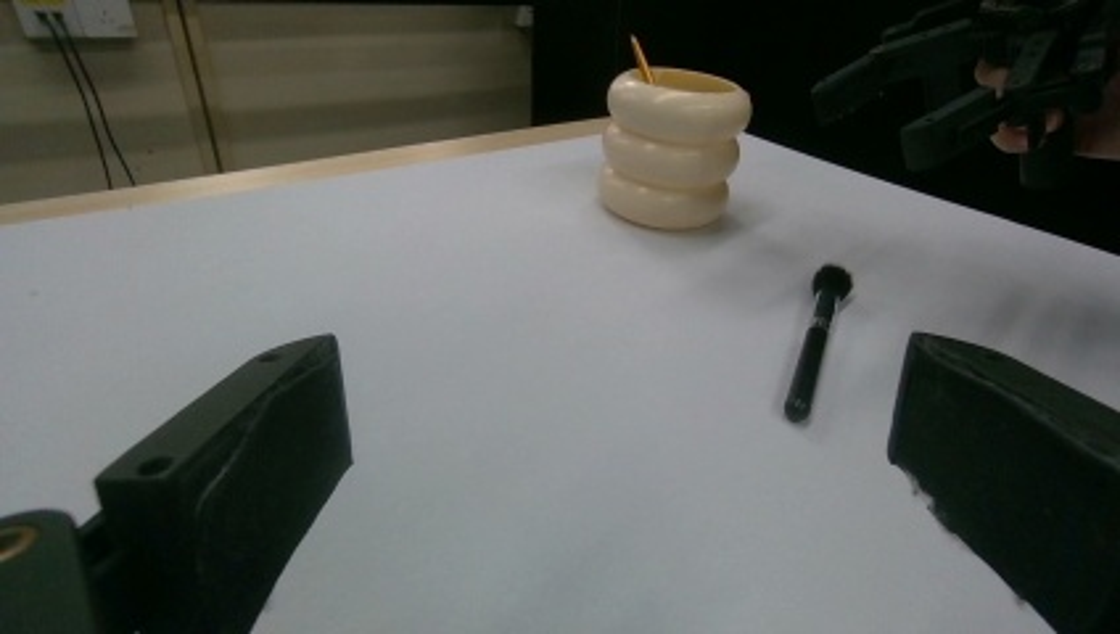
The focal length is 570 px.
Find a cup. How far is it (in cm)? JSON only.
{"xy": [677, 114], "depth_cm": 37.6}
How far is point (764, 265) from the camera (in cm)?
39.5
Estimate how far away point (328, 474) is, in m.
0.084
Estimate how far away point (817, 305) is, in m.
0.341
